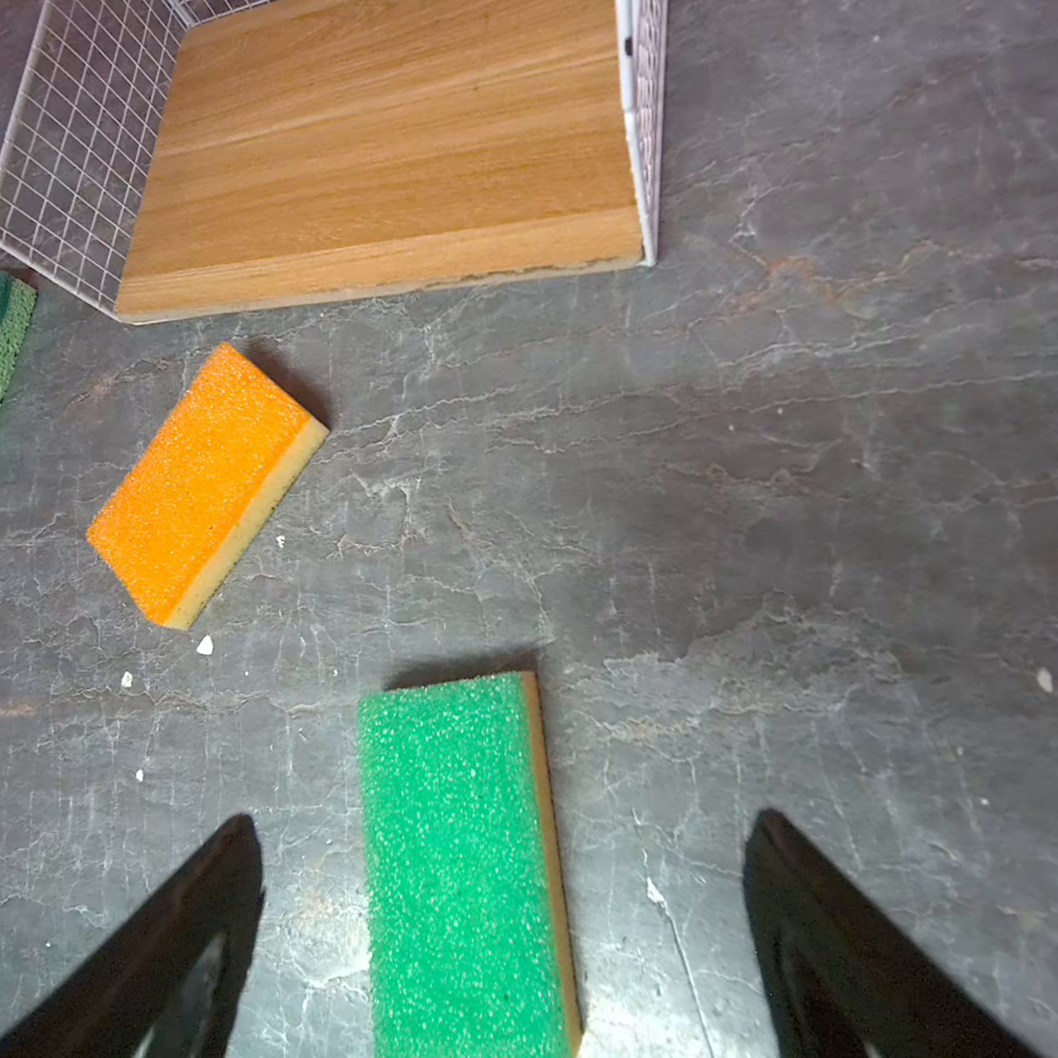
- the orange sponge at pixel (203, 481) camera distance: 0.28m.
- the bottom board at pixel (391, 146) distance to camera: 0.30m.
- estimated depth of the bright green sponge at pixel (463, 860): 0.21m.
